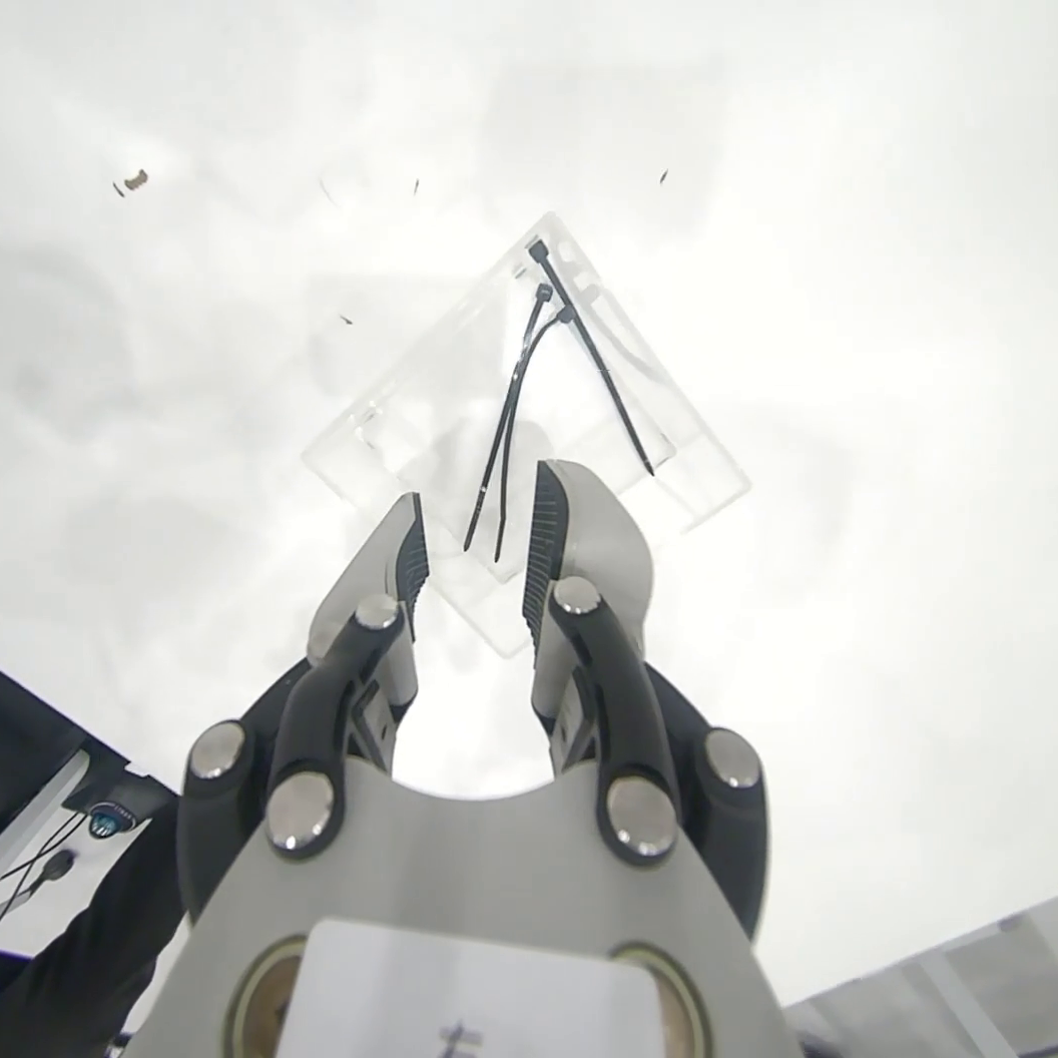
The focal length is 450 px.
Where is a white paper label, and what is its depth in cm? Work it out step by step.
Pixel: (376, 990)
Opposite edges: (296, 988), (655, 988)
Size in the image = 655 − 296 = 359 px
True size ≈ 3.7 cm
Distance from the camera = focal length × true size ÷ size in the image = 450 × 3.7 ÷ 359 = 4.6 cm
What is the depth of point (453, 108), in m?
0.137
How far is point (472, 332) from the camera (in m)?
0.157
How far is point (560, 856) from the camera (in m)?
0.056
